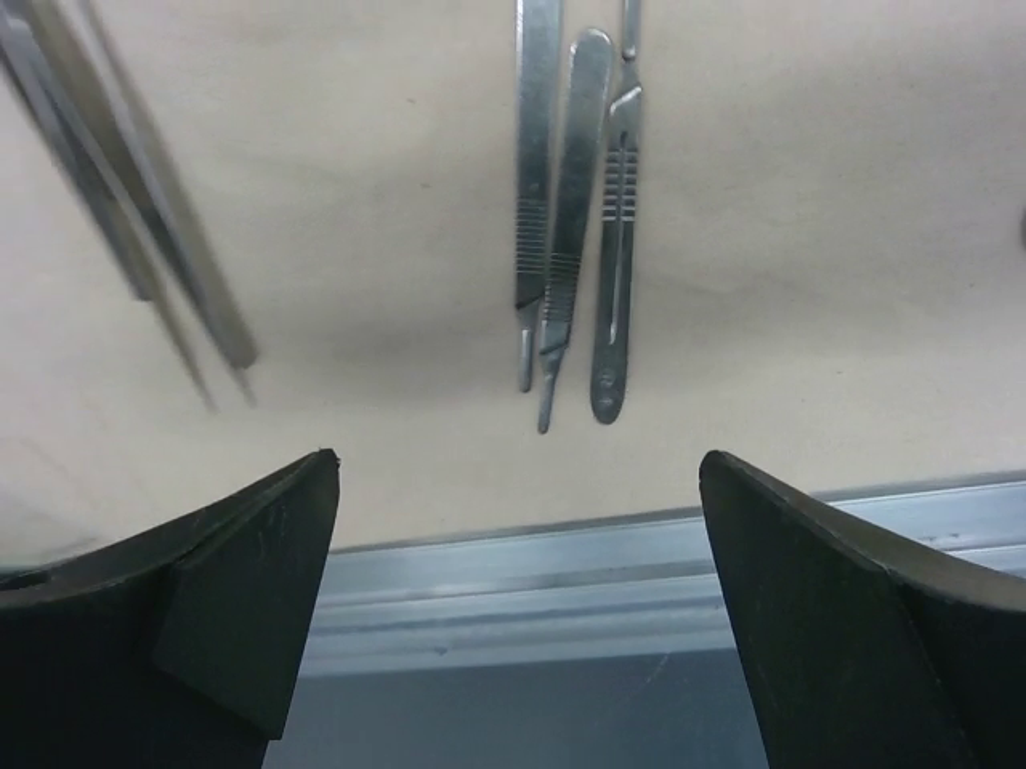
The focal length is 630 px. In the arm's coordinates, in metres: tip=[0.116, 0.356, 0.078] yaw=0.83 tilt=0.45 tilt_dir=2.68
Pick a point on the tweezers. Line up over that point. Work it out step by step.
Tweezers: at (593, 48)
Going straight down, the gripper lands at: (549, 360)
Offset right in the picture ~ 0.011 m
Offset up in the picture ~ 0.092 m
Picture right, in the arm's axes = (cos(yaw), sin(yaw)) = (cos(0.83), sin(0.83)) = (0.675, 0.738)
Picture up, in the arm's axes = (-sin(yaw), cos(yaw)) = (-0.738, 0.675)
Move = offset right * picture right + offset up * picture up = 0.011 * (0.675, 0.738) + 0.092 * (-0.738, 0.675) = (-0.060, 0.070) m
Target = tip + move = (0.116, 0.356) + (-0.060, 0.070) = (0.056, 0.426) m
Length of the move = sqrt((-0.060)**2 + 0.070**2) = 0.092 m
Lined up already (within 0.02 m)? 0.092 >= 0.02, so no
